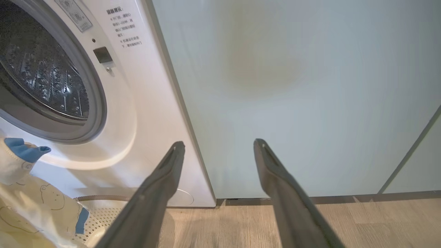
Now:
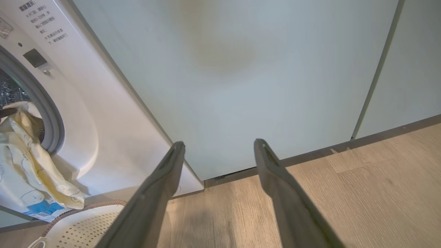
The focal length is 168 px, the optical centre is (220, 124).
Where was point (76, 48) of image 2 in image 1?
[145, 56]
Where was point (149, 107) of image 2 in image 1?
[191, 120]
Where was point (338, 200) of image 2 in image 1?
out of view
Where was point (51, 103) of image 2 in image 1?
[103, 96]
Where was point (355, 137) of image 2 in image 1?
[383, 191]
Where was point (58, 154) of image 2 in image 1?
[92, 141]
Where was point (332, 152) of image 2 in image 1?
[354, 200]
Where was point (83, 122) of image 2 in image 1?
[125, 119]
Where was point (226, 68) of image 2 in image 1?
[276, 101]
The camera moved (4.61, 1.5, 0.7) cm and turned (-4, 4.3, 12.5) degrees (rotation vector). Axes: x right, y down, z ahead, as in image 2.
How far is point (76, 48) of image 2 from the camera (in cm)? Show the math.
Match in image 1: (145, 56)
Lens distortion: too large to triangulate
Depth ≈ 21.0 cm
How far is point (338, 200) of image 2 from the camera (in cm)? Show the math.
Match in image 1: out of view, so can't triangulate
Depth ≈ 42.5 cm
